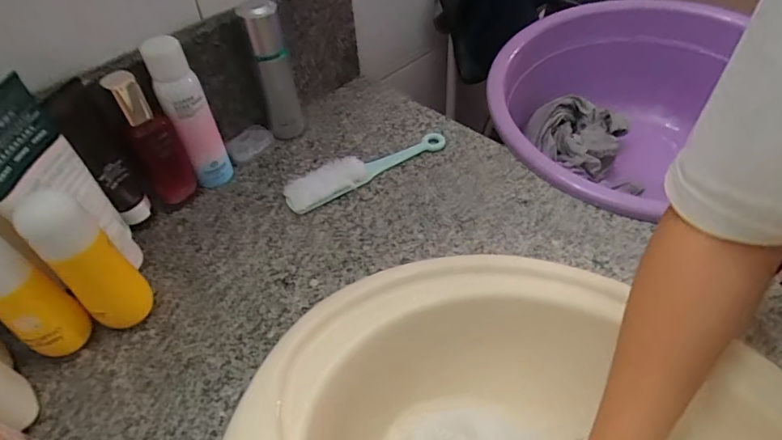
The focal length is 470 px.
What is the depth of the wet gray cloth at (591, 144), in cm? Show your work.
Opposite edges: (523, 131), (644, 188)
True size across the line of sight ~ 20.9 cm
Size in the image = sqrt((644 - 523)**2 + (188 - 131)**2) = 134 px
Distance from the camera = focal length * true size / size in the image = 470 * 20.9 / 134 = 73.3 cm
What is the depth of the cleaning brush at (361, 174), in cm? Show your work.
Opposite edges: (287, 204), (438, 132)
True size across the line of sight ~ 19.8 cm
Size in the image = sqrt((438 - 287)**2 + (204 - 132)**2) = 167 px
Distance from the camera = focal length * true size / size in the image = 470 * 19.8 / 167 = 55.7 cm
